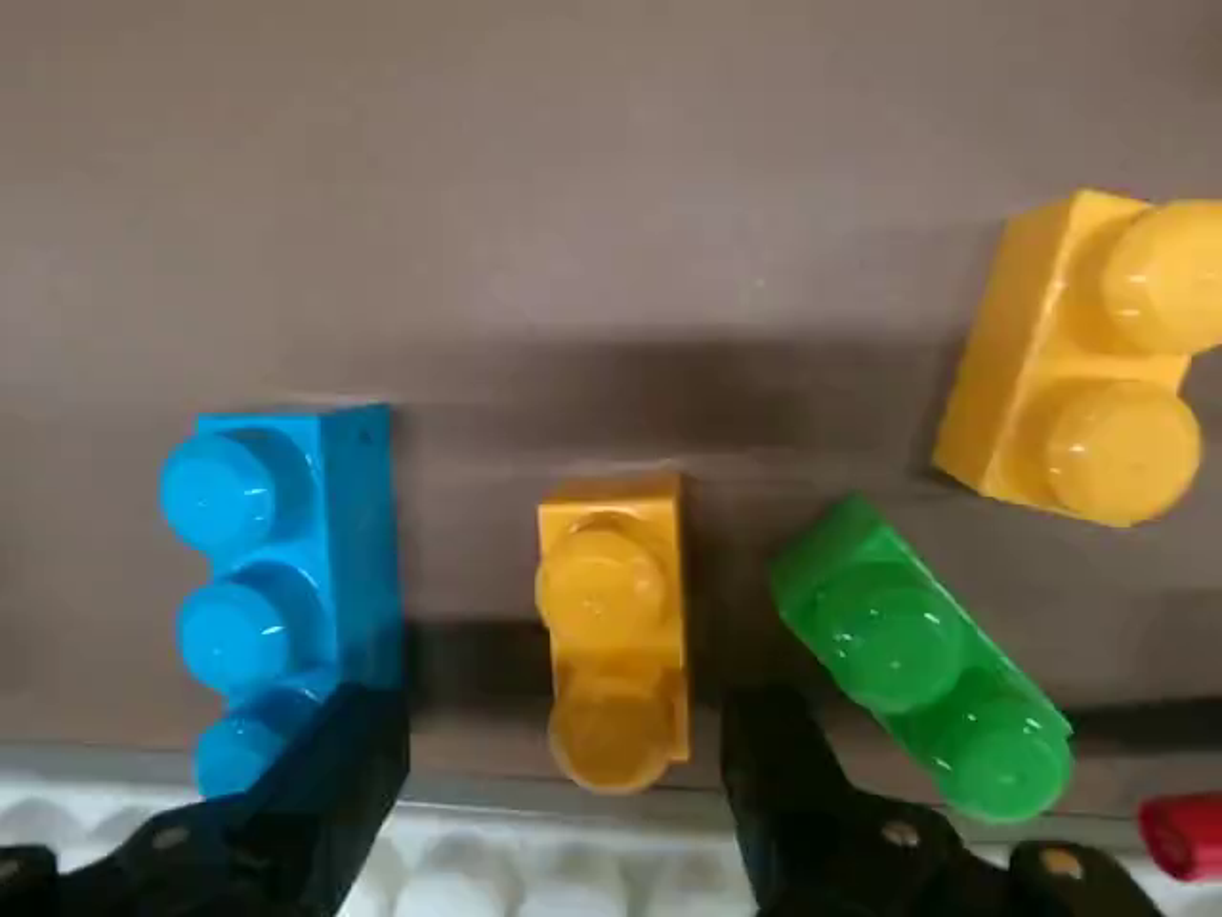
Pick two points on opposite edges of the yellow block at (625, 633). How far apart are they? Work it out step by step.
True span ~ 2.9 cm
Opposite edges: (550, 637), (681, 631)
Span in pixels = sqrt((681 - 550)**2 + (637 - 631)**2) = 131 px
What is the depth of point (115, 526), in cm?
21.8
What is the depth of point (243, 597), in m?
0.157
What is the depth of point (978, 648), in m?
0.155
